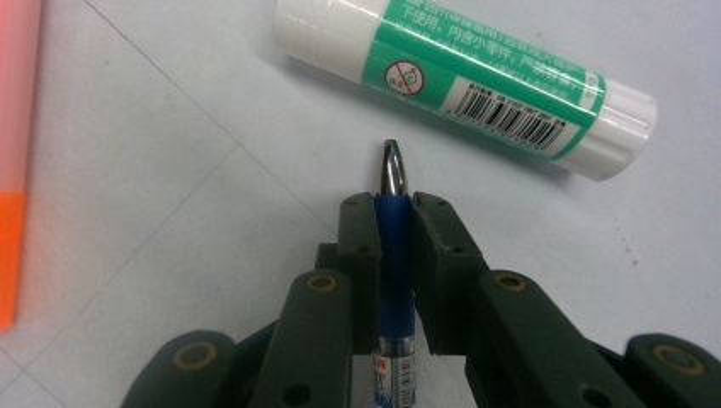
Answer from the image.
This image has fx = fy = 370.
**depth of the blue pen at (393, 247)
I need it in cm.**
9.2

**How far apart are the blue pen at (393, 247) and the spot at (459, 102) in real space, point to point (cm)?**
4.0

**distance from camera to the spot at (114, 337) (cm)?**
11.0

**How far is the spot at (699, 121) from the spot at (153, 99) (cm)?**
16.7

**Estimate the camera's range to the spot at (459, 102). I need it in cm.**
9.2

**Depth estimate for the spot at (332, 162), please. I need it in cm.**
11.1

